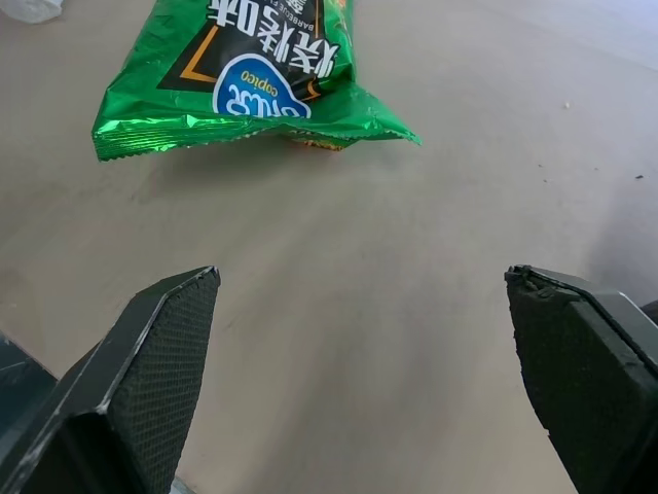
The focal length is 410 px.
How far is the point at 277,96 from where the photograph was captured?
0.211m

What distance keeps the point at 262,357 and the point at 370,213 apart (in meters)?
0.092

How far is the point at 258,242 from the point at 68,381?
0.478ft

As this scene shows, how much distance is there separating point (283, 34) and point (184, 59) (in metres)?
0.059

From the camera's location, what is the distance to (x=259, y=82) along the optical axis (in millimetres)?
204

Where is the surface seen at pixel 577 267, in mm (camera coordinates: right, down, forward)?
(125, 10, 201)

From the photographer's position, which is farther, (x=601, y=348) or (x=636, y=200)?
(x=636, y=200)

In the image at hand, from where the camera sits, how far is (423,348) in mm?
174

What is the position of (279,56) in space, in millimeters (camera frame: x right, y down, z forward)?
(-25, -101, 213)

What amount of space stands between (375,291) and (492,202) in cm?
8.6

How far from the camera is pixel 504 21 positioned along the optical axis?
0.311m

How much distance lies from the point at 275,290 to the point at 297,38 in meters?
0.137

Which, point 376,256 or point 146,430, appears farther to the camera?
point 376,256

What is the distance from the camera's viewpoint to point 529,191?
0.737ft

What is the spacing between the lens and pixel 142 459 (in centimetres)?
6.2

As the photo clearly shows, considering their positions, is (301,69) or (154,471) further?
(301,69)

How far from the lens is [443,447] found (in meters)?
0.147

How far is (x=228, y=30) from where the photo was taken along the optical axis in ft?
0.633

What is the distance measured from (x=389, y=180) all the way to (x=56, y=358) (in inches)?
7.14

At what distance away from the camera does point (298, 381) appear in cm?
16.7

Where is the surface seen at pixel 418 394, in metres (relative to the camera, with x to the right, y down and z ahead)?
(0.037, 0.059, 0.162)
